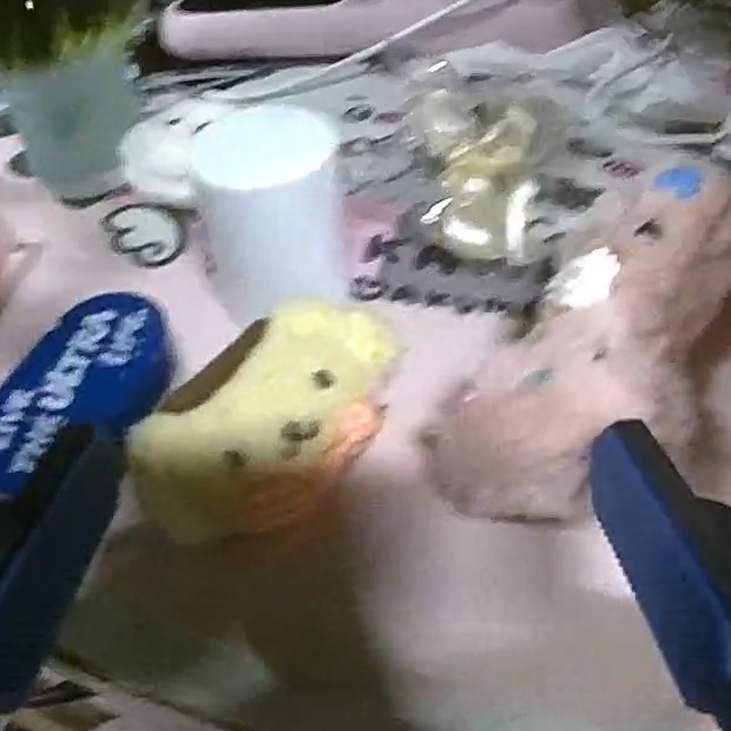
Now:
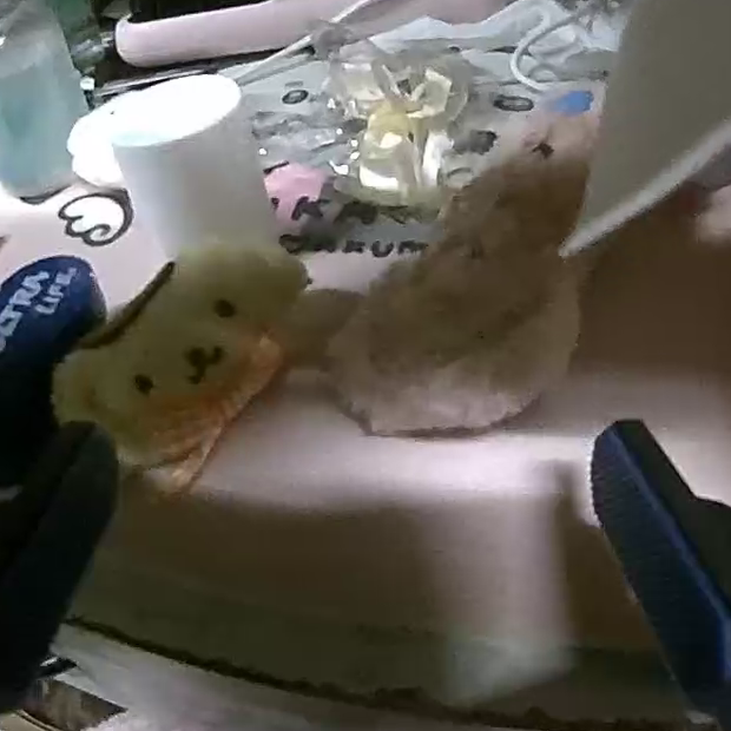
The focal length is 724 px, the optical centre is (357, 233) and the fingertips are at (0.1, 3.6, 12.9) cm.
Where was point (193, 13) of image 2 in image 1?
[250, 9]
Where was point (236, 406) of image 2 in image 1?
[328, 481]
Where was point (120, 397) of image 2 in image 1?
[209, 472]
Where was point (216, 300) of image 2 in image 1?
[314, 369]
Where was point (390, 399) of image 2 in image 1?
[485, 481]
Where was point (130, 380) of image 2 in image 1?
[221, 454]
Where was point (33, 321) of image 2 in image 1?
[102, 371]
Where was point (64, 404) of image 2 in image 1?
[140, 469]
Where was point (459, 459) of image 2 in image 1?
[551, 547]
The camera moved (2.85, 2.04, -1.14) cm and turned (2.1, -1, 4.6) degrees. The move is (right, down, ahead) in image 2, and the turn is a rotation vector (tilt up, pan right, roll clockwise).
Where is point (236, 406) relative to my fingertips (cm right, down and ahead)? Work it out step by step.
Same point in image 1: (328, 481)
Lens distortion: small
Corrected for the turn = (328, 481) rotated by (-2.1, 1, -4.6) degrees = (362, 512)
Shift in x = 362 − 236 = 126 px
Pixels from centre = 362 − 357 = 5 px
Depth = (focal length × move right − pixels from centre × move ahead) / shift = (724 × 2.85 − 5 × (-1.14)) / 126 = (2063.4 − (-5.7)) / 126 = 2069.1 / 126 = 16.4 cm
Right of the camera = (x − centre x) × depth / focal length = (236 − 357) × 16.4 / 724 = -2.7 cm
Down from the camera = (y − centre y) × depth / focal length = (406 − 233) × 16.4 / 724 = 3.9 cm
Offset = (right, down, depth) − fingertips = (-2.7, 3.9, 16.4) − (0.1, 3.6, 12.9) = (-2.8, 0.3, 3.5) cm
Between the fingers? no
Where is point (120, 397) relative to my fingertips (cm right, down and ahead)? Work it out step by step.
Same point in image 1: (209, 472)
Lens distortion: large, but it mostly cancels out here
Corrected for the turn = (209, 472) rotated by (-2.1, 1, -4.6) degrees = (241, 512)
Shift in x = 241 − 120 = 121 px
Pixels from centre = 241 − 357 = -116 px
Depth = (focal length × move right − pixels from centre × move ahead) / shift = (724 × 2.85 − (-116) × (-1.14)) / 121 = (2063.4 − 132.24) / 121 = 1931.16 / 121 = 16.0 cm
Right of the camera ≈ -5.5 cm
Down from the camera ≈ 3.8 cm
Offset = (right, down, depth) − fingertips = (-5.5, 3.8, 16.0) − (0.1, 3.6, 12.9) = (-5.6, 0.2, 3.1) cm
Between the fingers? no
